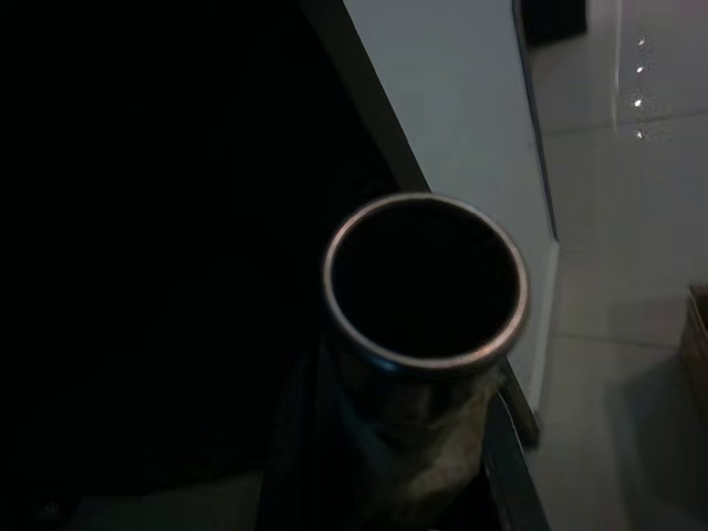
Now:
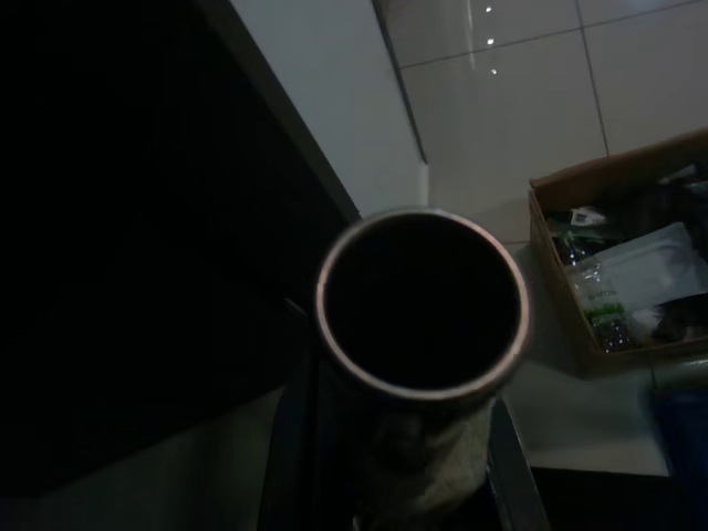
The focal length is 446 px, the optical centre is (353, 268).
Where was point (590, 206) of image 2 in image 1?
out of view
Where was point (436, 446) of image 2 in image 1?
on the gripper
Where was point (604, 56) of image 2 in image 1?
out of view
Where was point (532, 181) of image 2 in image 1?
[693, 288]
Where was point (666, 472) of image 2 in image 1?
out of view
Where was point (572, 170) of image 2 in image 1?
out of view
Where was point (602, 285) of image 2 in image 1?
out of view
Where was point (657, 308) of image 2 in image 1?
out of view
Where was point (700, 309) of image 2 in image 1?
out of view
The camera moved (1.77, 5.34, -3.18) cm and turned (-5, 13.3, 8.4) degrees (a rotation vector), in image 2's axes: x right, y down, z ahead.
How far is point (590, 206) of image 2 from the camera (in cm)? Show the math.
Same point in image 1: out of view, so can't triangulate
Estimated depth ~ 77.6 cm
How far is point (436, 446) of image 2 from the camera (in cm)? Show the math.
Same point in image 1: it moves with the camera, so can't triangulate
Estimated depth ~ 6.5 cm
